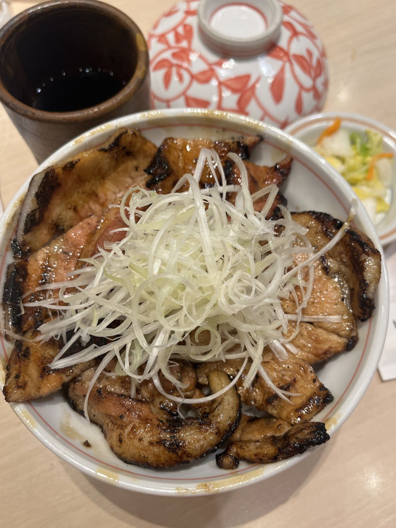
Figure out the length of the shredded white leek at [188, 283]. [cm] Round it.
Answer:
14
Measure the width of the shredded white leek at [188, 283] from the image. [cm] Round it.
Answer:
9
